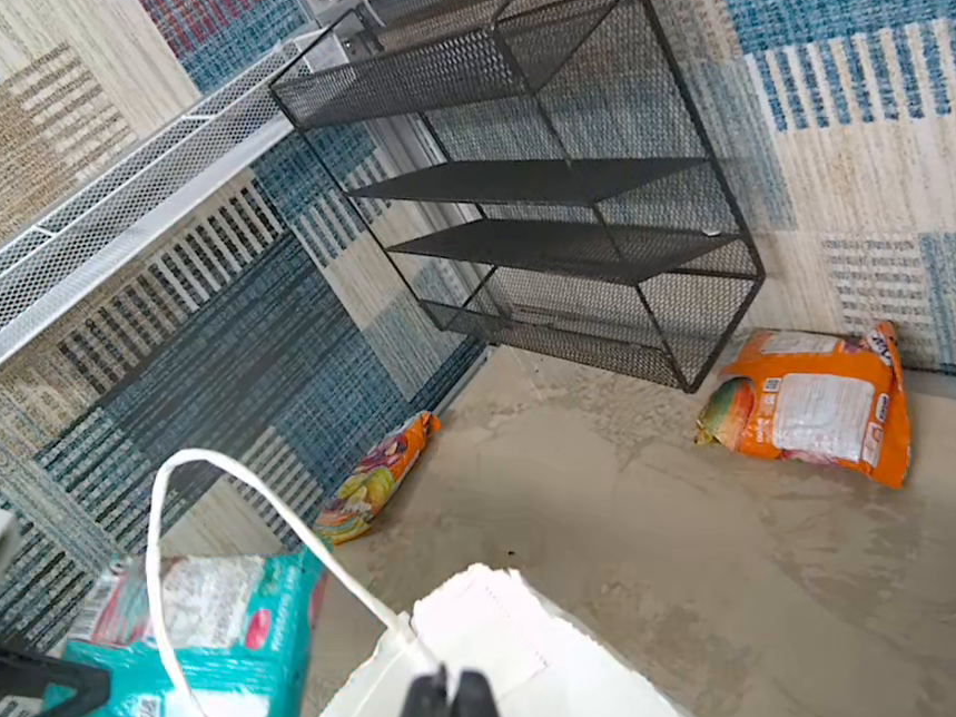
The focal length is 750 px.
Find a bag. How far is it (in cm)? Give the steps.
Pixel: (810, 394)
Opposite edges: (799, 460), (827, 335)
Apparent size = √((827 − 799)² + (460 − 335)²) = 128 px
Real size ≈ 9.6 cm
Depth = focal length × real size ÷ apparent size = 750 × 9.6 ÷ 128 = 56.2 cm
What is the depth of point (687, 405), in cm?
66.4
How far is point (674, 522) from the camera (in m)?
0.579
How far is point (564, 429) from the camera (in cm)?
72.3
